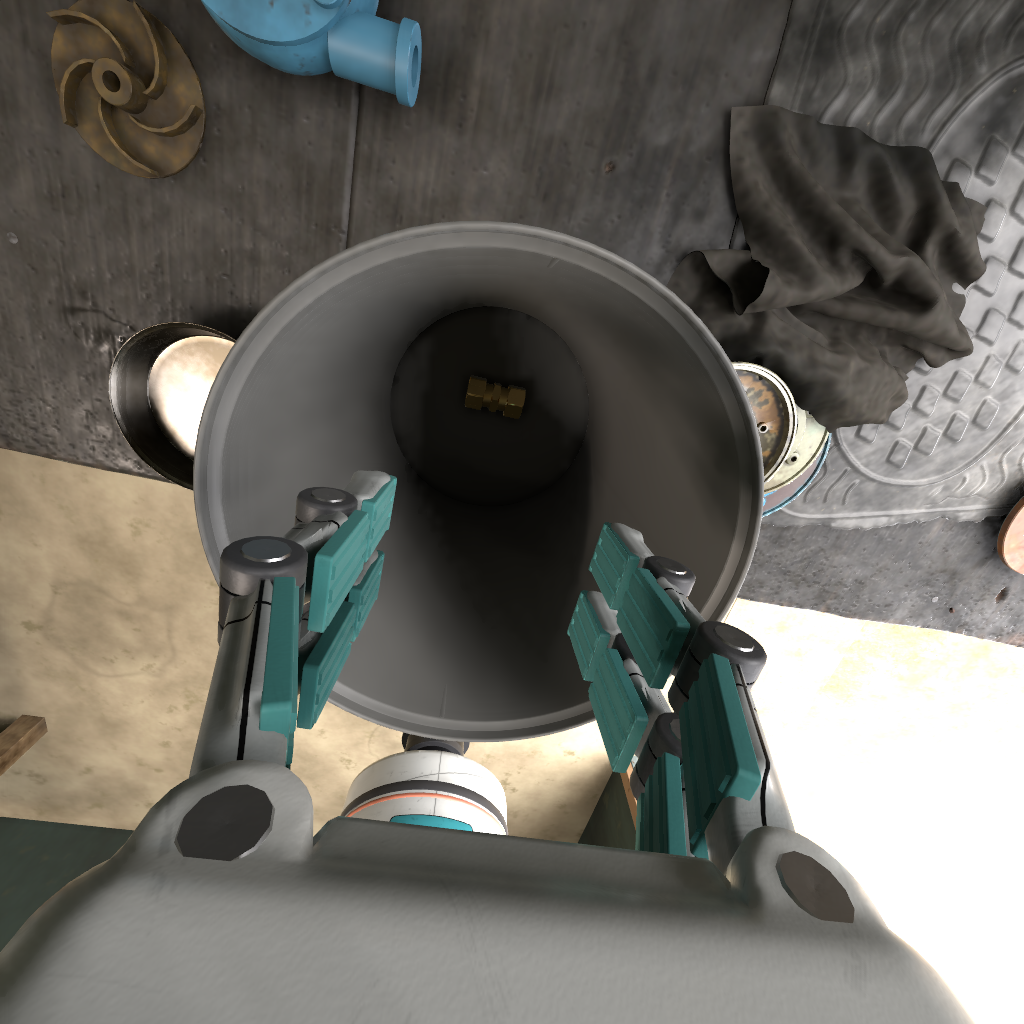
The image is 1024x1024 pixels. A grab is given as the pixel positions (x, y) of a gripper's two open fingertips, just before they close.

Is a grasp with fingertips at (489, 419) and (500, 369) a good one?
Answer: No

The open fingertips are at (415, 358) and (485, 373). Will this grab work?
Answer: No

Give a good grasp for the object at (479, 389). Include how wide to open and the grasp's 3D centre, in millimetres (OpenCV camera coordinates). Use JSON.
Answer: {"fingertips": [[462, 384], [527, 402]], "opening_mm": 64, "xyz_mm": [-16, -111, 426]}

